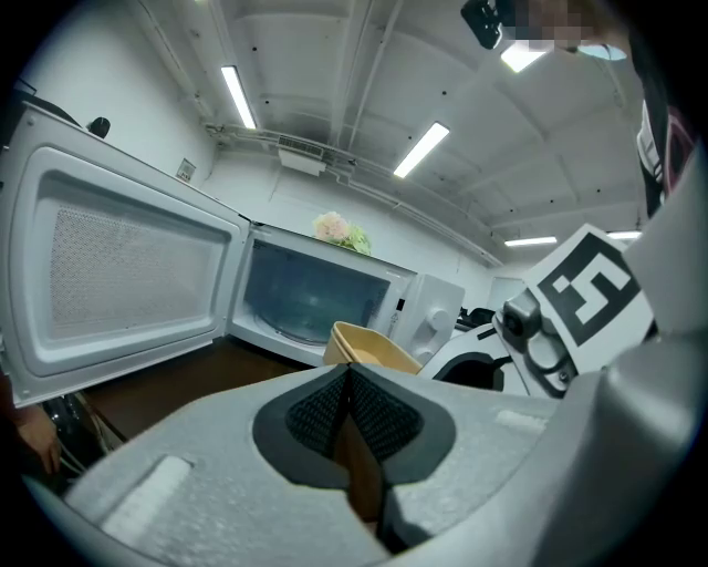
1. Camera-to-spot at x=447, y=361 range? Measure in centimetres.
That's 11.5 cm.
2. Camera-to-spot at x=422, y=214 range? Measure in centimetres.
That's 330.1 cm.
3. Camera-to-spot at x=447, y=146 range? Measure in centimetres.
That's 225.3 cm.
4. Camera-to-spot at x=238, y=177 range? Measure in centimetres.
That's 302.2 cm.
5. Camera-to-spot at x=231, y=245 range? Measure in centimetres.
That's 24.7 cm.
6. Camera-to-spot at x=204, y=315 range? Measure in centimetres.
That's 23.2 cm.
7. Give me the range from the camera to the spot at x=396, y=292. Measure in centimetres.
Depth: 31.2 cm.
